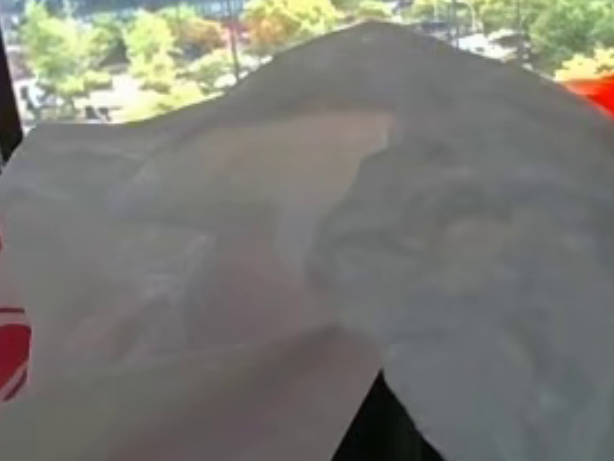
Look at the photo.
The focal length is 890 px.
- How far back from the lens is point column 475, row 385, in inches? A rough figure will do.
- 3 inches.
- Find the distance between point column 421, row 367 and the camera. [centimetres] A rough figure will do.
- 7 centimetres.
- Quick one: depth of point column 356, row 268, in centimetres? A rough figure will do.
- 7 centimetres.
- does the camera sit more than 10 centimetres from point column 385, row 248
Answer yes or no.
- No.
